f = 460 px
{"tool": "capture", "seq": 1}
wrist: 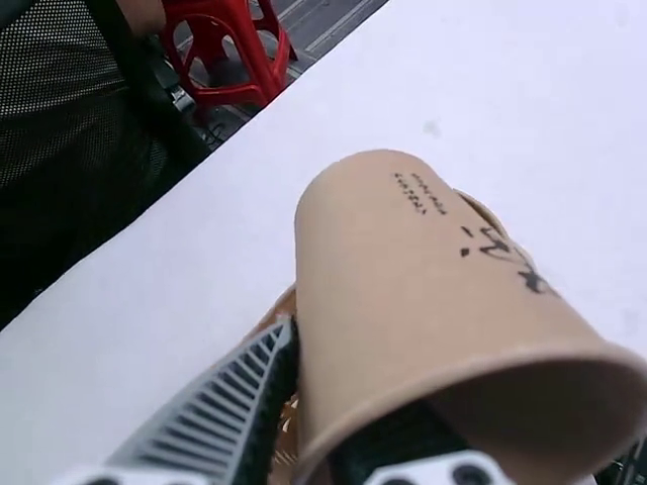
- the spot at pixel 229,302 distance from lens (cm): 38.1
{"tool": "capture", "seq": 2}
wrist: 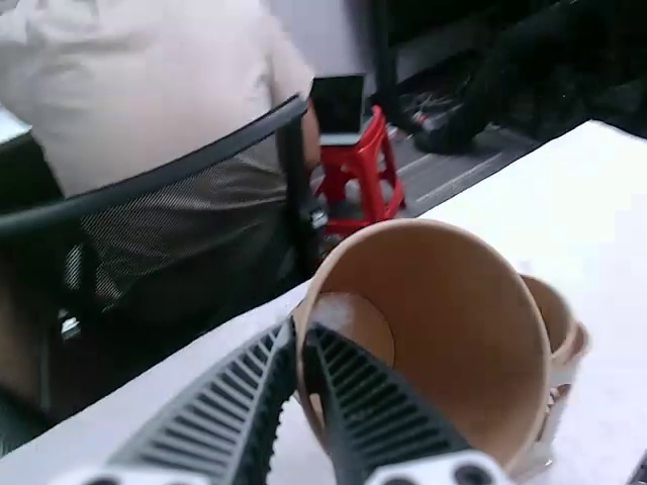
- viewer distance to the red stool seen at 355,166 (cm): 146.6
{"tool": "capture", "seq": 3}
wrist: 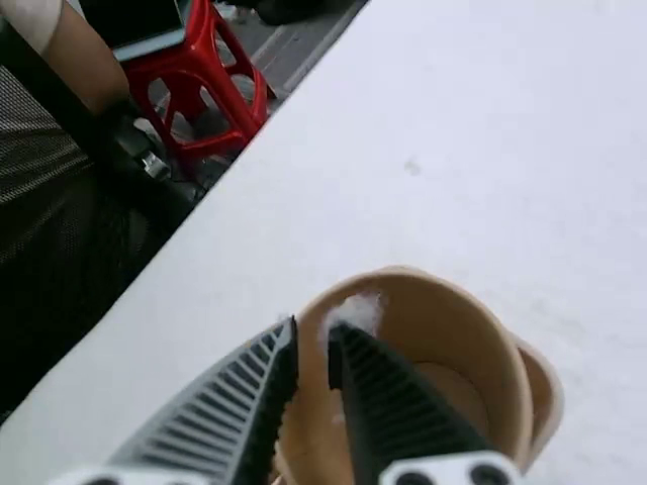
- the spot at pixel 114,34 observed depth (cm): 116.3
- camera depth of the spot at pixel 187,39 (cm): 114.4
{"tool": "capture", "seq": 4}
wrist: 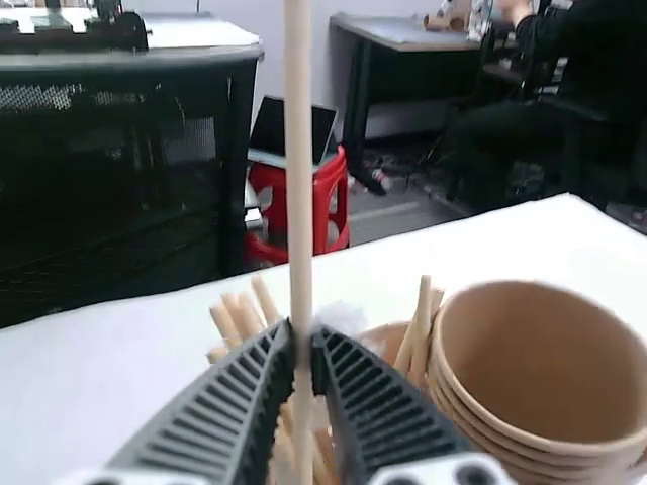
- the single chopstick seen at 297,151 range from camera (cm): 12.4
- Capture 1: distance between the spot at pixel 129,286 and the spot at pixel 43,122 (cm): 27.8
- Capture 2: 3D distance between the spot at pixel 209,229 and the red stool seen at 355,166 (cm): 81.0
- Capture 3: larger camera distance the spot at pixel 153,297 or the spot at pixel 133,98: spot at pixel 133,98
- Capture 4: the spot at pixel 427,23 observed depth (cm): 213.9
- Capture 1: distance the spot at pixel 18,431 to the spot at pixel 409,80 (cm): 46.6
